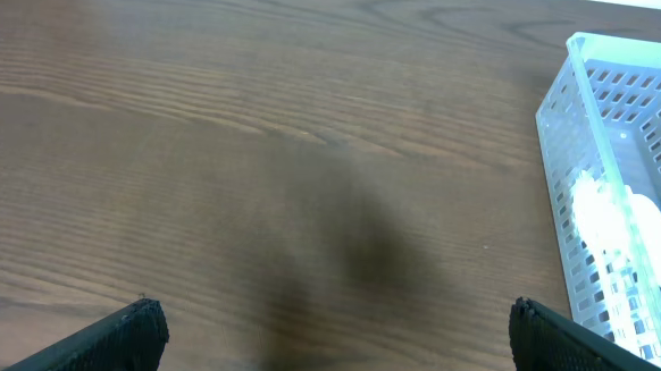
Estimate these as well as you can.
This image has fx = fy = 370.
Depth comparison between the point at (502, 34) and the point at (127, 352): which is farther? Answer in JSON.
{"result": "point at (502, 34)"}
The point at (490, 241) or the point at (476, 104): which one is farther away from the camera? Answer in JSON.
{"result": "point at (476, 104)"}
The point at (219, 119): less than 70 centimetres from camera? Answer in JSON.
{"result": true}
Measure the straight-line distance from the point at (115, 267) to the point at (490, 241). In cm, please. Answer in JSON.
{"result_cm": 29.9}
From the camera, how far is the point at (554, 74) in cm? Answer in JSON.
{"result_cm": 43.1}
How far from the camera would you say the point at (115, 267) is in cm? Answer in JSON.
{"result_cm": 27.9}
